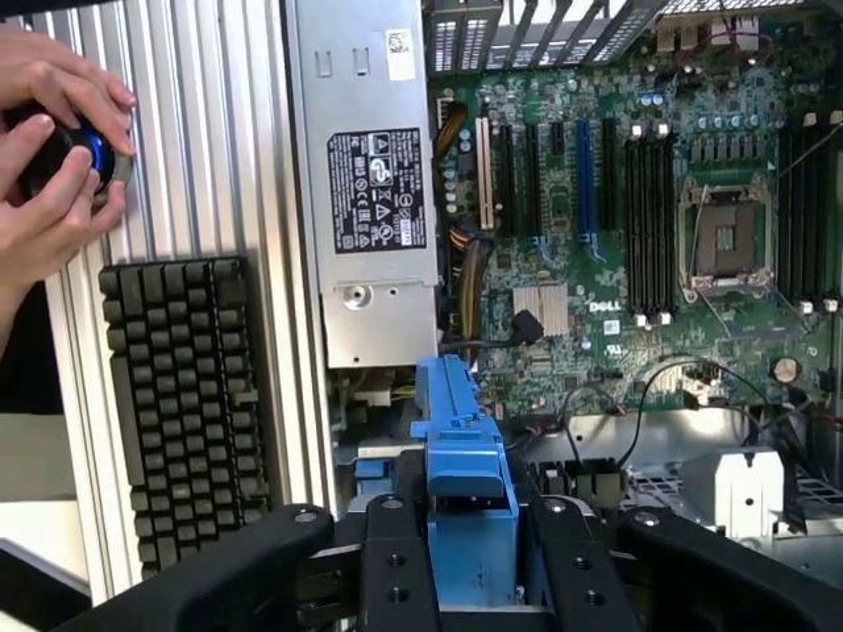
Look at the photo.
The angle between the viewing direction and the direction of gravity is 6°.
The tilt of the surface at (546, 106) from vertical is 89°.
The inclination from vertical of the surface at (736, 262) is 89°.
